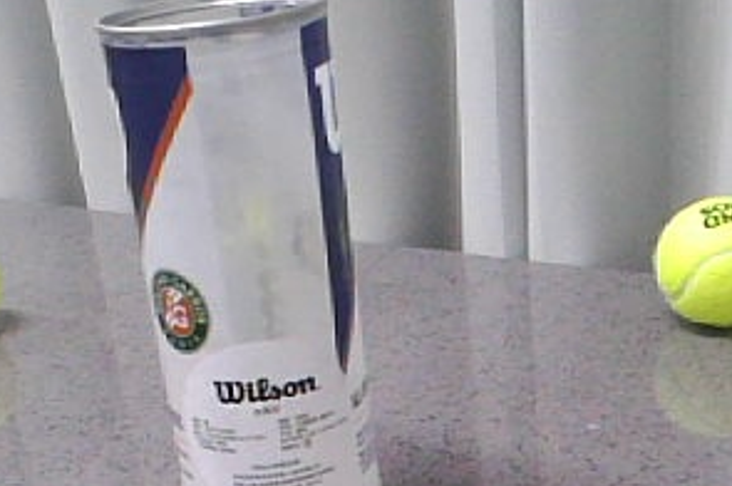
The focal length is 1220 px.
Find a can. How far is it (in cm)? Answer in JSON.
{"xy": [224, 85], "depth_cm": 36.5}
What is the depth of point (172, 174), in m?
0.382
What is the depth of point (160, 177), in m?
0.384
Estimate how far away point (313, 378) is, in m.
0.419
